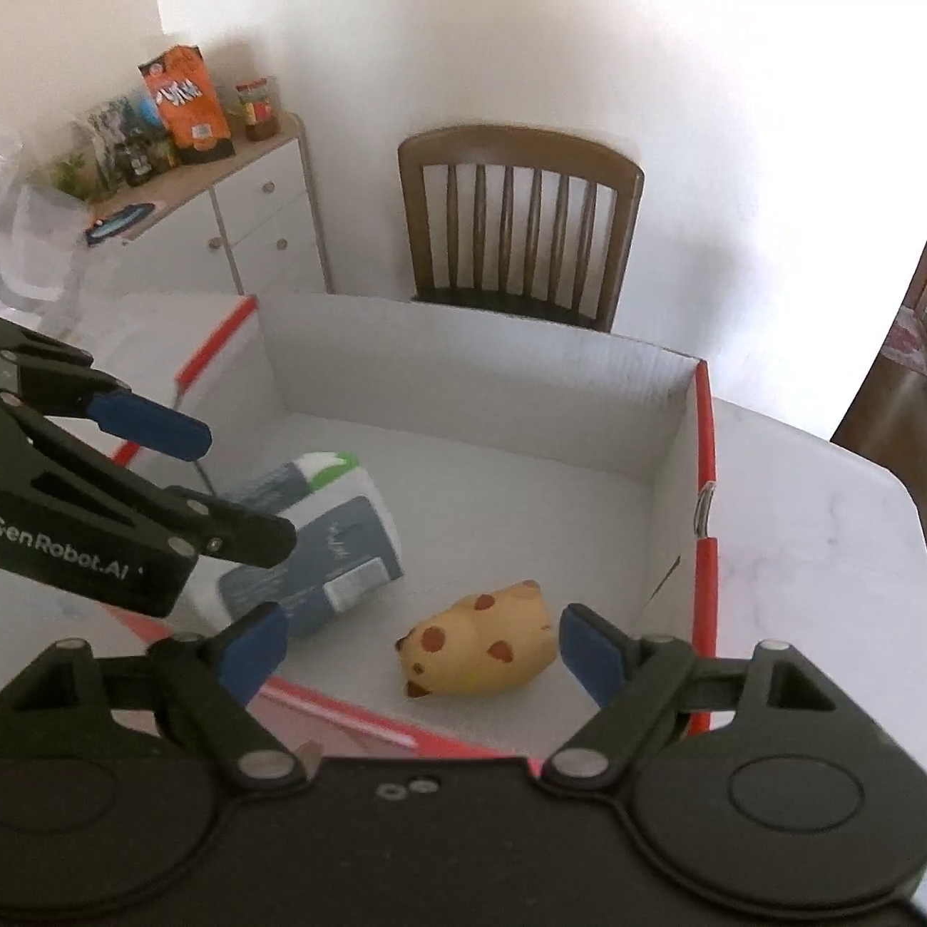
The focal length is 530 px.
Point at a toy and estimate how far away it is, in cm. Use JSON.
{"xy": [478, 642], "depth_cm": 23.5}
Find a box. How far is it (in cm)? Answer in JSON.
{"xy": [473, 378], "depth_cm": 31.7}
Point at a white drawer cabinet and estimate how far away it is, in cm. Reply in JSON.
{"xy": [237, 214], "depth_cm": 84.9}
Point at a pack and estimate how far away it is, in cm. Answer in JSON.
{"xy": [329, 550], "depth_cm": 26.6}
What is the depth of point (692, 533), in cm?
20.6
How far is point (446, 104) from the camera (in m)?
0.811
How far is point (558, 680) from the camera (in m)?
0.262
